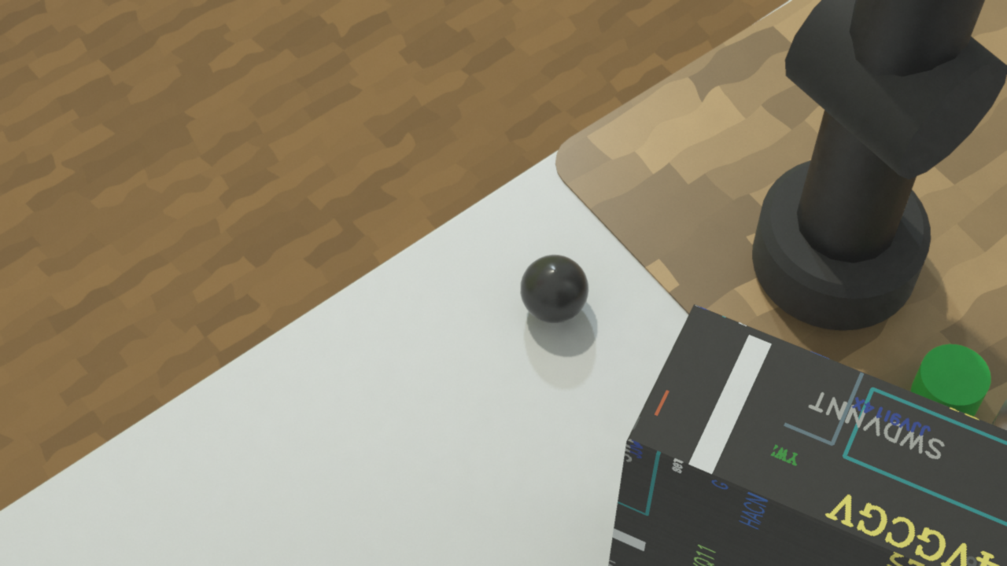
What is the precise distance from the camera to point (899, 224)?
72.3 cm

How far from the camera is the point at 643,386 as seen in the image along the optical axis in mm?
722

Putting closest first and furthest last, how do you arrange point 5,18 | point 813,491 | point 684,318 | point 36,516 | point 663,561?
point 813,491 < point 663,561 < point 36,516 < point 684,318 < point 5,18

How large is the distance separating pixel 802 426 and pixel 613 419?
19.0 cm

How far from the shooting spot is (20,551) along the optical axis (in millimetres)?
682

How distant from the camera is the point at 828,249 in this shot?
2.326 ft

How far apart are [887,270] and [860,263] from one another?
1.1 cm

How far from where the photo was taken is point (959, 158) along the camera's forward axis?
2.572 feet

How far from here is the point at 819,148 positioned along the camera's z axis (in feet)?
2.215

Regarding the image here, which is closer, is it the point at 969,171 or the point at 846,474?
the point at 846,474

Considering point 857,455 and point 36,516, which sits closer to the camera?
point 857,455

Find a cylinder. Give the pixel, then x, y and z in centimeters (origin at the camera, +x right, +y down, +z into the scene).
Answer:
(953, 378), at (18.8, 4.0, 70.0)

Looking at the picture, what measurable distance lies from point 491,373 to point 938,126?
220 mm

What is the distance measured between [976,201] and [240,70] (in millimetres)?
1109

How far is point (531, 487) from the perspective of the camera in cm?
69.7

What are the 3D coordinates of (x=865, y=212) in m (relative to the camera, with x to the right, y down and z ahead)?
(0.147, -0.029, 0.680)

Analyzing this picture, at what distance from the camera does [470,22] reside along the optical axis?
1.783m

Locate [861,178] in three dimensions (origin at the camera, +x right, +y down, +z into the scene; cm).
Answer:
(14.1, -4.1, 66.1)
